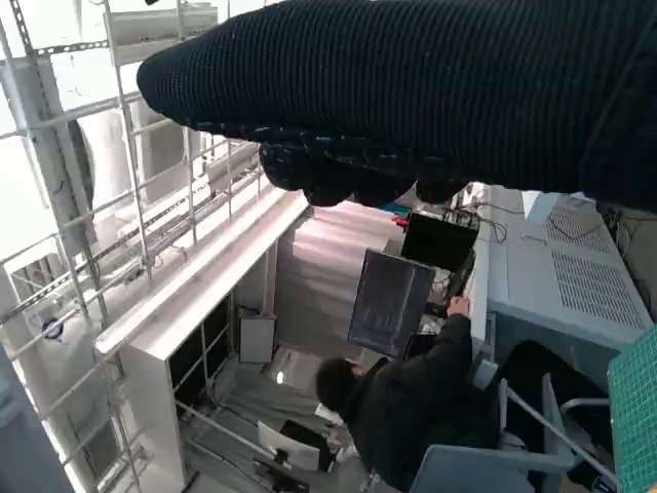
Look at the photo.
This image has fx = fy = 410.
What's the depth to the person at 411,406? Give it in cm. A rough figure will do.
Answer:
About 122 centimetres.
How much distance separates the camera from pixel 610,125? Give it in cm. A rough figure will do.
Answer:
About 5 centimetres.
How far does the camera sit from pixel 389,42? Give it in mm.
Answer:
About 60 millimetres.
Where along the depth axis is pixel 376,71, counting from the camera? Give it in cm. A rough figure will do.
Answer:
About 6 centimetres.
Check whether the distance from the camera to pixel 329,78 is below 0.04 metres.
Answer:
No.
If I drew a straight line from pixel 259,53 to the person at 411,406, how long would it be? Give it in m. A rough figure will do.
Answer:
About 1.29 metres.
